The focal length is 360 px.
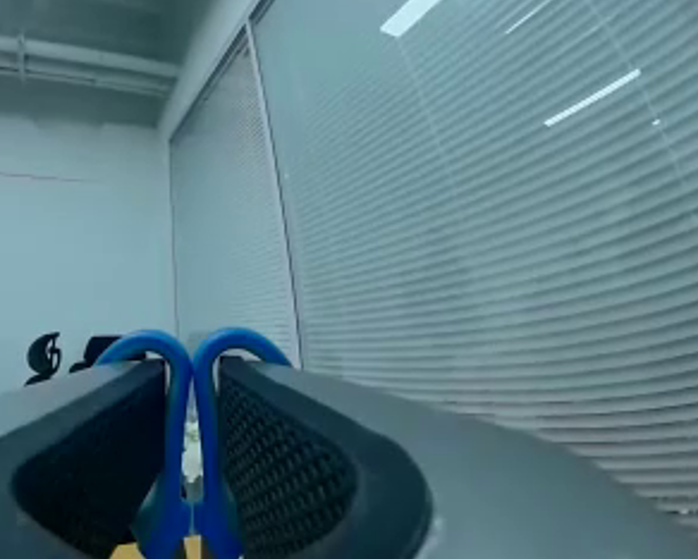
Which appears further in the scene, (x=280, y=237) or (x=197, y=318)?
(x=197, y=318)

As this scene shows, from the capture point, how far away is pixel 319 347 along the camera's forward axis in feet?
3.488

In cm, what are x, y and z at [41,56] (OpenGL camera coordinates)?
(-160.7, 120.6, -120.3)

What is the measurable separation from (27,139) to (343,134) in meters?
2.110

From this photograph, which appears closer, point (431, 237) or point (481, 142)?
point (481, 142)

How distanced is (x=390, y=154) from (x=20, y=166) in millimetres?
2194

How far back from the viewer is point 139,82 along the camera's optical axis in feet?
5.755

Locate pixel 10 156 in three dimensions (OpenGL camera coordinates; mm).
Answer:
(-2029, 681, -1444)

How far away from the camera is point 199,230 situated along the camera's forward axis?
1.647 metres

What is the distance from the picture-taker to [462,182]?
2.399 feet

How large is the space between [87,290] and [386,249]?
179.8 cm

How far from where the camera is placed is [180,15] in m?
1.742

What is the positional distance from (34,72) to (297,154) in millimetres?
1771

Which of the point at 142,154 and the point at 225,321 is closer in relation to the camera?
the point at 225,321

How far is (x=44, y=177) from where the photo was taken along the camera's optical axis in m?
1.595

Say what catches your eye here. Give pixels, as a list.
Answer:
- scissors (185,464)

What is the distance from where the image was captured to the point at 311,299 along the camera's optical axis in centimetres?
107.4

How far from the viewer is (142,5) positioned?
5.364ft
